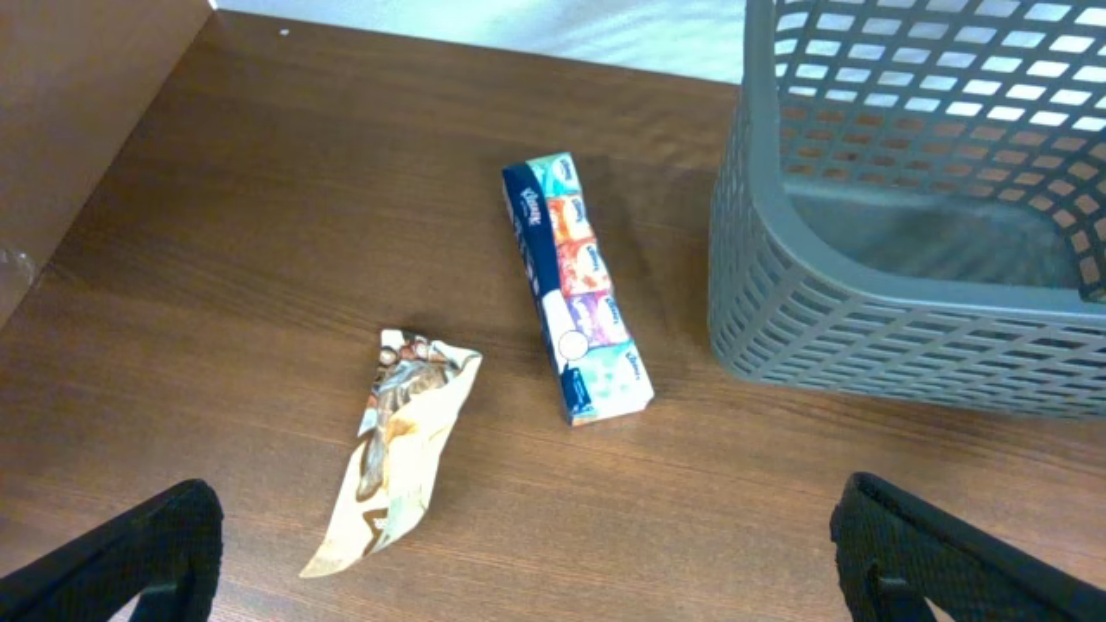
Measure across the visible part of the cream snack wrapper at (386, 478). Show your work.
Actual size ≈ 18.2 cm
Edge pixels: (359, 559), (433, 341)
Apparent size = √((433 - 359)² + (559 - 341)²) = 230 px
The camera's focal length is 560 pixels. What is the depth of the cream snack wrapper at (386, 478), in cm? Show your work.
Depth = focal length × actual size / apparent size = 560 × 18.2 / 230 = 44.3 cm
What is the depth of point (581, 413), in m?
0.470
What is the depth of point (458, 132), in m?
0.660
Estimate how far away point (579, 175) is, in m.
0.635
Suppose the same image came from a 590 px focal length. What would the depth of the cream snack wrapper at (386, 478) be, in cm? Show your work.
Depth = focal length × actual size / apparent size = 590 × 18.2 / 230 = 46.7 cm
